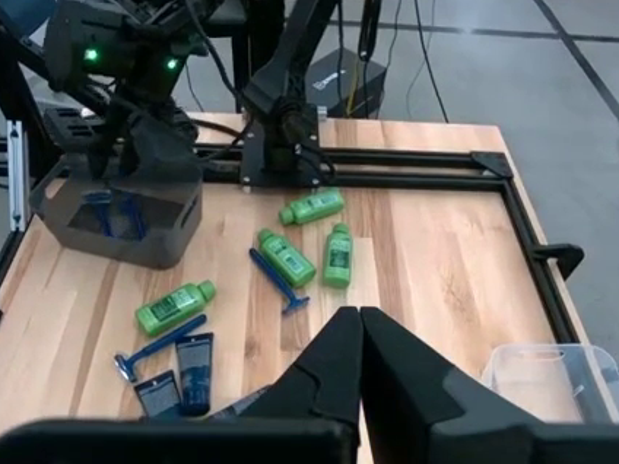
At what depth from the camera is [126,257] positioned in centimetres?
64.2

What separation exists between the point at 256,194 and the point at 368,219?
18.0 centimetres

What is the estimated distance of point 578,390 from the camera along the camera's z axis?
557 millimetres

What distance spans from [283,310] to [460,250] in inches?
11.18

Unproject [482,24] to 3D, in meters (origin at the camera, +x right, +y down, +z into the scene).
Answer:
(1.178, -1.414, 3.233)

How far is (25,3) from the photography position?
1697mm

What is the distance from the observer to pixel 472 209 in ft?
2.509

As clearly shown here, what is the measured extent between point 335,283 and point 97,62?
37.8 centimetres

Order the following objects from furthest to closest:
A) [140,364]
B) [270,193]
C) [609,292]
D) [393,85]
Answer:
[393,85] → [609,292] → [270,193] → [140,364]

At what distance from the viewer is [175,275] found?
643 mm

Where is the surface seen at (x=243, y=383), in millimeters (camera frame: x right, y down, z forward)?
(-77, 177, 552)

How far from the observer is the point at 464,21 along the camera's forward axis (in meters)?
3.248

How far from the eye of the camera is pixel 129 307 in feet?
1.988

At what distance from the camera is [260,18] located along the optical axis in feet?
3.338

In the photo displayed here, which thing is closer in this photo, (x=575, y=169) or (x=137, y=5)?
(x=137, y=5)

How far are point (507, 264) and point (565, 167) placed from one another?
1.896m

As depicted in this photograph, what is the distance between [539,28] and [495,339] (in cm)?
334.7

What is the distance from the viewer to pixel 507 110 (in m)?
2.579

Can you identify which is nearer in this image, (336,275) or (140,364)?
(140,364)

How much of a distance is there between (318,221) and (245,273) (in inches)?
5.68

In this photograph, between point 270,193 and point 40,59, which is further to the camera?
point 270,193

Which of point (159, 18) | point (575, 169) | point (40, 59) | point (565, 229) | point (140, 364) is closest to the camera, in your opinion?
point (159, 18)

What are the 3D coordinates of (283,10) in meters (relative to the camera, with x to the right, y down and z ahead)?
(-0.053, -0.465, 1.009)
